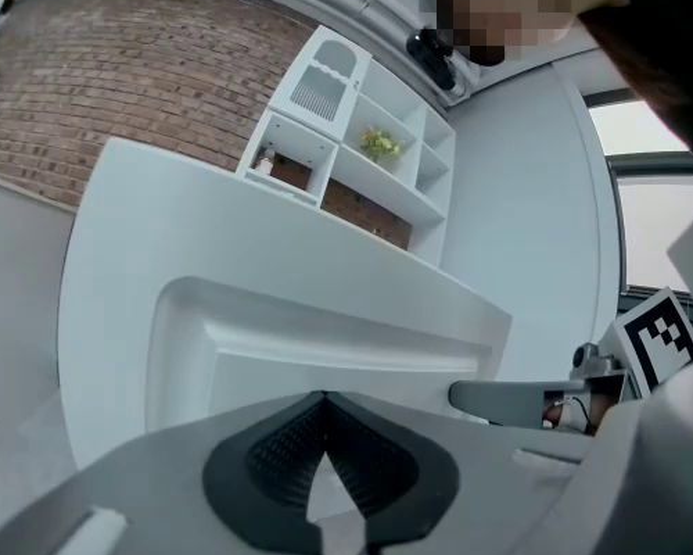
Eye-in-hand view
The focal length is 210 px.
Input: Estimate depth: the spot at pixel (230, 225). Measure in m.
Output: 0.089 m
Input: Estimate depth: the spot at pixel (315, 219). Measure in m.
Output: 0.105 m
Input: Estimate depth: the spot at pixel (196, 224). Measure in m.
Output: 0.081 m
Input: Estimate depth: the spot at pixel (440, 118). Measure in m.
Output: 1.085 m
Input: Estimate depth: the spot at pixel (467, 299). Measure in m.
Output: 0.156 m
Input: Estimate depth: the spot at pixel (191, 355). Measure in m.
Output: 0.085 m
